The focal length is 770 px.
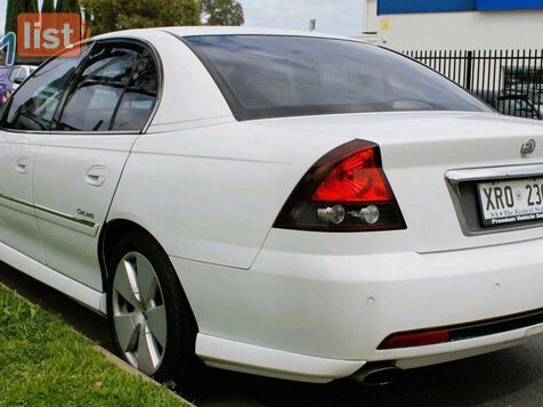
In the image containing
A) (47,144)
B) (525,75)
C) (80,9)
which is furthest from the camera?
(80,9)

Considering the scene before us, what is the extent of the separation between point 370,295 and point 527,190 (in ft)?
2.81

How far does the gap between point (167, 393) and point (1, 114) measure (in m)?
2.72

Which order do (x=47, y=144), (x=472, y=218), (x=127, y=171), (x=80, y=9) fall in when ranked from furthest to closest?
(x=80, y=9)
(x=47, y=144)
(x=127, y=171)
(x=472, y=218)

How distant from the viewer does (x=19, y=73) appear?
2295cm

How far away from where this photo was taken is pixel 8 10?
1999 inches

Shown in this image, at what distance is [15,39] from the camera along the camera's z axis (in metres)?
39.3

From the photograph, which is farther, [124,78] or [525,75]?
[525,75]

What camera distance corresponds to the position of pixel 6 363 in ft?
10.8

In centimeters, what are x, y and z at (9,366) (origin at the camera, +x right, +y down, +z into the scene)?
(-109, 68, 323)

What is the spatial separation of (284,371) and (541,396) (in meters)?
1.34

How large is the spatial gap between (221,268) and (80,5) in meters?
43.0

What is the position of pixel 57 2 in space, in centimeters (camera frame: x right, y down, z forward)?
(-1320, -1239, 4788)

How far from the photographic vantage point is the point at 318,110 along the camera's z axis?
3.20 m

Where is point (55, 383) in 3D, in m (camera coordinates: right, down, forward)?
(-0.84, 0.70, 3.01)

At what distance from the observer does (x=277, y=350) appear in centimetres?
272

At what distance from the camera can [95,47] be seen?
4.23 metres

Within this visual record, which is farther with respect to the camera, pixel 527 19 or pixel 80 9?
pixel 80 9

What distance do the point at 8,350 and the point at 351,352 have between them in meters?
1.65

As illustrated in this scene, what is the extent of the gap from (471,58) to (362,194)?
1471 cm

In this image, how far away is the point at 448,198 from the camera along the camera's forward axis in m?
2.69

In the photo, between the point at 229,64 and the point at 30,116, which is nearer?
the point at 229,64

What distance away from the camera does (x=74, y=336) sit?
3.56m
